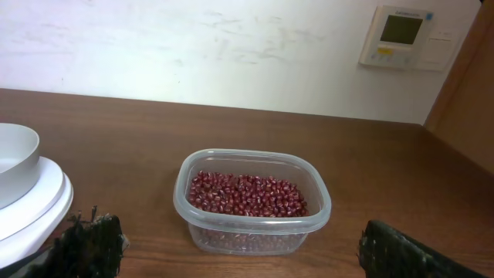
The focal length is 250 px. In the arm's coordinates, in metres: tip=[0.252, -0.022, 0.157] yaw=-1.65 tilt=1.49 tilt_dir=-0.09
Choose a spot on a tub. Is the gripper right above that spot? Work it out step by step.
Tub: at (251, 235)
Going straight down, the gripper lands: below the picture
Offset right in the picture: about 0.020 m
Offset up in the picture: about 0.102 m
Picture right, in the arm's axes = (cos(yaw), sin(yaw)) = (cos(-1.65), sin(-1.65)) = (-0.079, -0.997)
Picture up, in the arm's axes = (-sin(yaw), cos(yaw)) = (0.997, -0.079)
Move = offset right * picture right + offset up * picture up = 0.020 * (-0.079, -0.997) + 0.102 * (0.997, -0.079) = (0.100, -0.028) m
New position = tip + move = (0.252, -0.022) + (0.100, -0.028) = (0.352, -0.050) m
Length of the move = sqrt(0.100^2 + (-0.028)^2) = 0.104 m
Lined up (within 0.02 m)? 0.104 >= 0.02, so no
